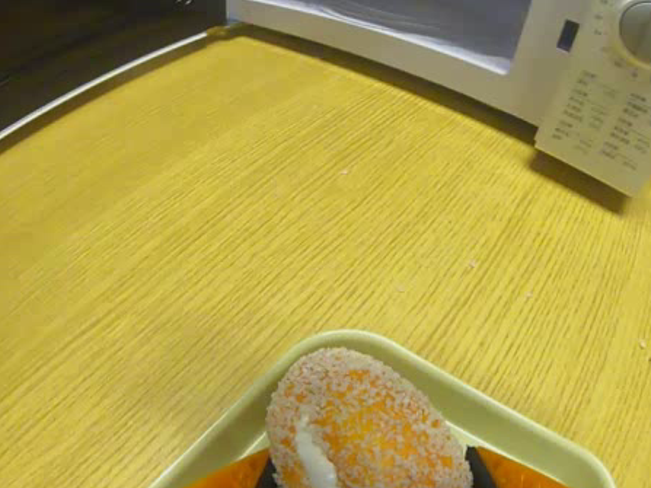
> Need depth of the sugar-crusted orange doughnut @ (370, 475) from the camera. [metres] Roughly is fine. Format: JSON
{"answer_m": 0.11}
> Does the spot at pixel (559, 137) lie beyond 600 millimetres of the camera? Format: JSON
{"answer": false}
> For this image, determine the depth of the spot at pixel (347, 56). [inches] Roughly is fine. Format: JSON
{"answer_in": 15}
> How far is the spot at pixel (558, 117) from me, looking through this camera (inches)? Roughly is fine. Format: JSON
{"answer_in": 10}
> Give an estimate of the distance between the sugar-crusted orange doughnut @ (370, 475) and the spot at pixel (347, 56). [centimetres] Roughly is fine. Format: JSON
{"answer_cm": 38}
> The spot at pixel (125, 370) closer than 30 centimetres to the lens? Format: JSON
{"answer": true}
